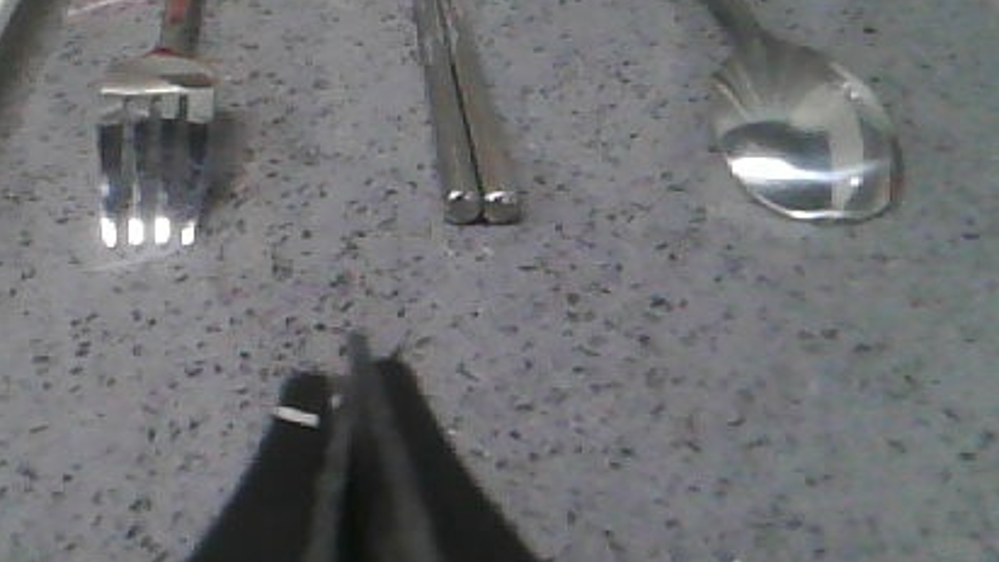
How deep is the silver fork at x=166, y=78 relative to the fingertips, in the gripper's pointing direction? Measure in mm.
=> 123 mm.
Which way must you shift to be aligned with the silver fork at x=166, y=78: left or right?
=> Left.
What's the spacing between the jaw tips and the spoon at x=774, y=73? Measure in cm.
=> 18.5 cm.
